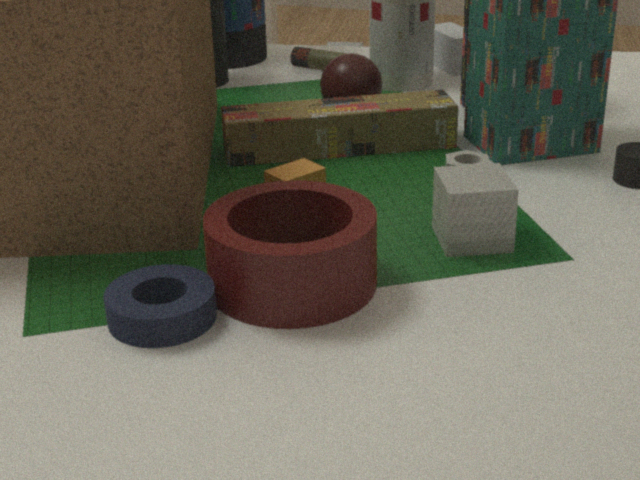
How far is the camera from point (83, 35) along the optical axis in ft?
1.88

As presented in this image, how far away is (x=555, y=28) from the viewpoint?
71.8 cm

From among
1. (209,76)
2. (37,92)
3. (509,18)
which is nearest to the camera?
(37,92)

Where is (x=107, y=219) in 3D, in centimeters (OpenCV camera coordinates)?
(-14.0, -1.4, 62.7)

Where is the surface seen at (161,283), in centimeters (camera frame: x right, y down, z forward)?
(-9.5, 2.6, 56.9)

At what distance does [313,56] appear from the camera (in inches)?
38.99

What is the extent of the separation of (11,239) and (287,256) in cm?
21.3

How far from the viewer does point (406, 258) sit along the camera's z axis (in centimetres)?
62.2

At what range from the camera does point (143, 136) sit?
60.2 cm

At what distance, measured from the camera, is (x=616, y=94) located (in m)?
0.91

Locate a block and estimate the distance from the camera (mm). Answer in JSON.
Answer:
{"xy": [474, 209], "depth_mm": 609}

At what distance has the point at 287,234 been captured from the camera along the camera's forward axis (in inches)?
24.45

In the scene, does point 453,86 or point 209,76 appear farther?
point 453,86

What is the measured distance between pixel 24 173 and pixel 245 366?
20.8 cm

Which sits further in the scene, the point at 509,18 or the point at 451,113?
the point at 451,113

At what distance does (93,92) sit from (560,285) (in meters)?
0.31

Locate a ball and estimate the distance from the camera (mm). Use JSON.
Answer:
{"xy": [350, 77], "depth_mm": 832}

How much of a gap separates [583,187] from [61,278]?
15.16 inches

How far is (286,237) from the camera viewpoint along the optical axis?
0.62 meters
